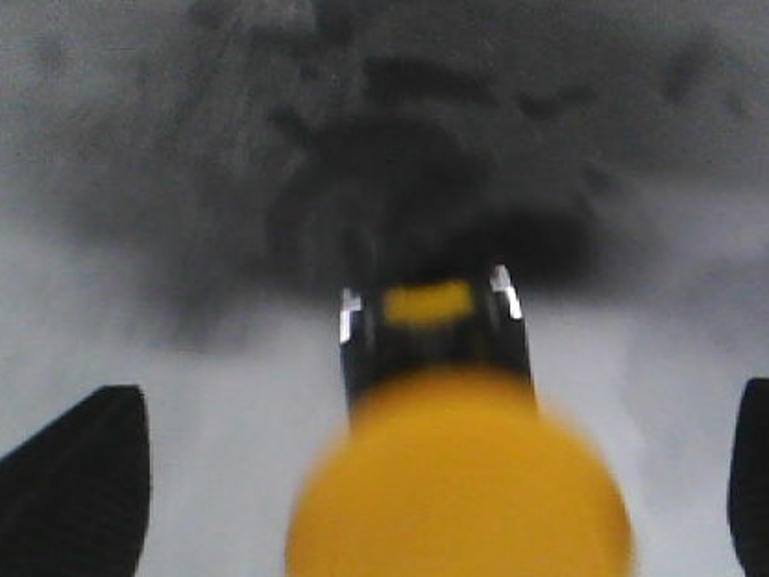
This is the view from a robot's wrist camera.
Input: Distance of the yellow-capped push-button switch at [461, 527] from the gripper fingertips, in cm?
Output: 1.7
